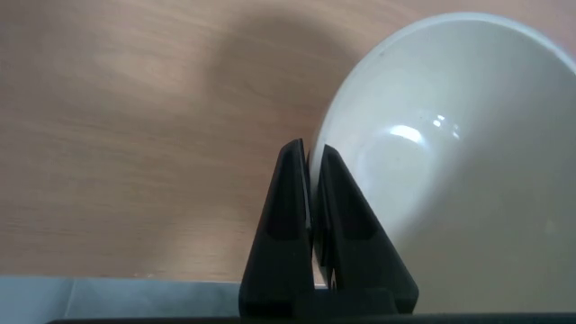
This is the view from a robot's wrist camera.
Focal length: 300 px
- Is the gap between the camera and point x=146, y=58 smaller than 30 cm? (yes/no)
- Yes
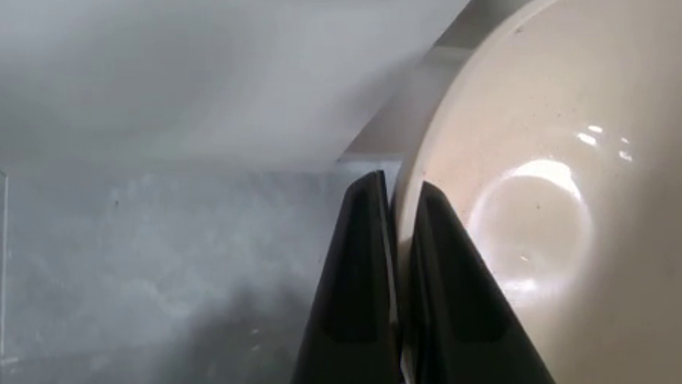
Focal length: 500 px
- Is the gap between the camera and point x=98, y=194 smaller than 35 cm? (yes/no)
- No
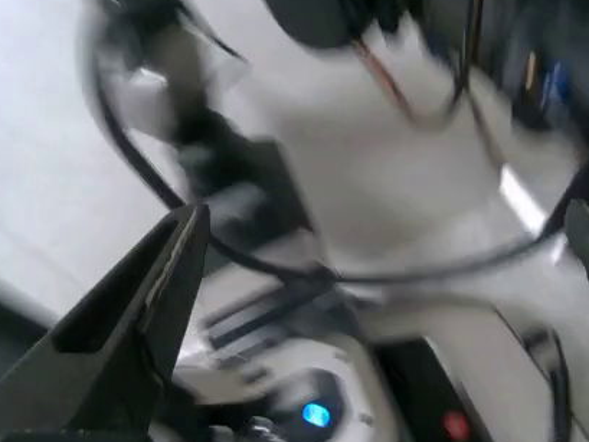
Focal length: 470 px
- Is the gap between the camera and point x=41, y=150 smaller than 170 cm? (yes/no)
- Yes
